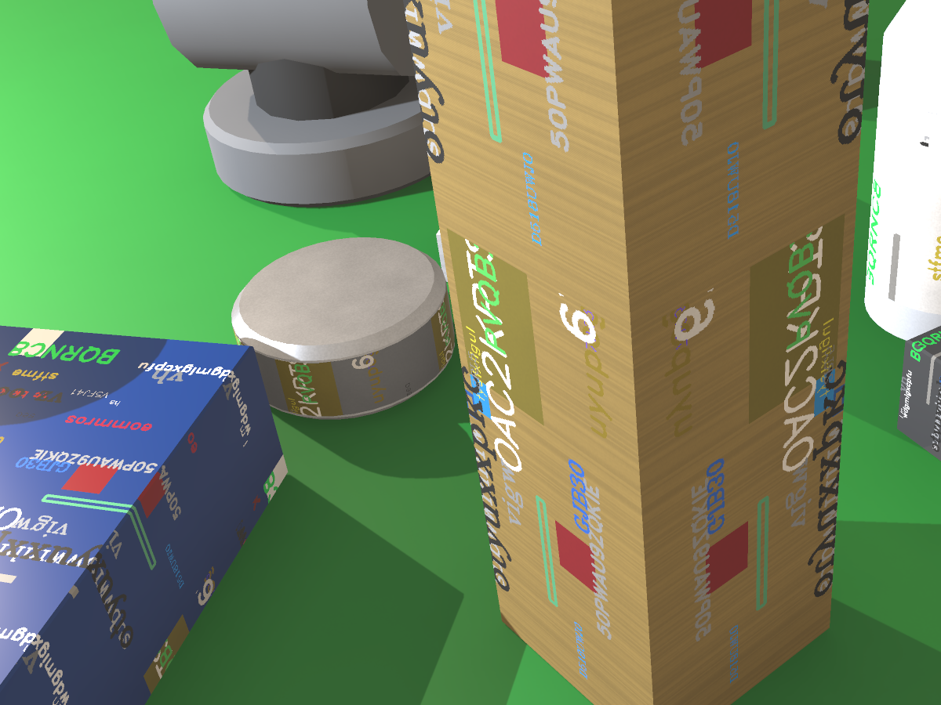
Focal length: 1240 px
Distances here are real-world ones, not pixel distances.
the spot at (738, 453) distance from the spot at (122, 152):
50.0 cm
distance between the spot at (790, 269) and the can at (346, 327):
21.9 cm
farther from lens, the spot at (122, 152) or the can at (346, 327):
the spot at (122, 152)
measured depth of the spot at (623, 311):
25.1 cm
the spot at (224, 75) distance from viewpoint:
77.5 cm
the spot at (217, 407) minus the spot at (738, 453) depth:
10.5 cm
